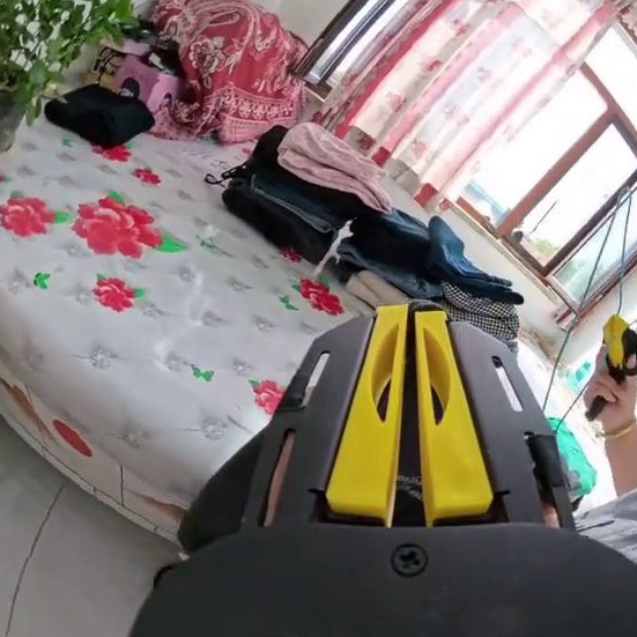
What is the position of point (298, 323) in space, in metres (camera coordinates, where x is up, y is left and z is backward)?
(-0.011, 0.050, -0.821)

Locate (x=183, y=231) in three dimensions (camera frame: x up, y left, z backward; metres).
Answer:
(0.214, 0.357, -0.811)

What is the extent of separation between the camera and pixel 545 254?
2306 mm

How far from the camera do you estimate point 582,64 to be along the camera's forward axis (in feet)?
4.50

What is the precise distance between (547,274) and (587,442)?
1566 mm

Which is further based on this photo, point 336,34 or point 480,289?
point 336,34

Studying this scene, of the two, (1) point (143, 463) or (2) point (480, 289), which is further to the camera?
(2) point (480, 289)

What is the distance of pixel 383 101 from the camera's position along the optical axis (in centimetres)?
181.6

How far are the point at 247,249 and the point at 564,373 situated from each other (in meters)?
2.31

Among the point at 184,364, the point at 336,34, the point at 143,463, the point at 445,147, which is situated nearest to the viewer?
the point at 143,463

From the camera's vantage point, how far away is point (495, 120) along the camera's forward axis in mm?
1687

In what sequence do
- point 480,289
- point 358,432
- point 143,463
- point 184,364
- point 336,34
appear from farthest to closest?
point 336,34 > point 480,289 > point 184,364 > point 143,463 > point 358,432

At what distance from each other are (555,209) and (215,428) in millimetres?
2843

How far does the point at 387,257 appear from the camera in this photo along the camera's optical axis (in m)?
0.99

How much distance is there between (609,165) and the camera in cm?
174.9

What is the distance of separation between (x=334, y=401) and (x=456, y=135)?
2.27 m

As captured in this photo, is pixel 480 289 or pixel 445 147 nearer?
pixel 480 289

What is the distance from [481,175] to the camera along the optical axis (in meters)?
2.14

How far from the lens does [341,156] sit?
0.91 m

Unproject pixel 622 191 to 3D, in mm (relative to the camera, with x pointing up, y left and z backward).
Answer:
(1109, -2479, -1774)

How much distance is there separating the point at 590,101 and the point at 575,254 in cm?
133.3

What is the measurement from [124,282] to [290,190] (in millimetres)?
593

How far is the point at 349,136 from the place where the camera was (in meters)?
1.96
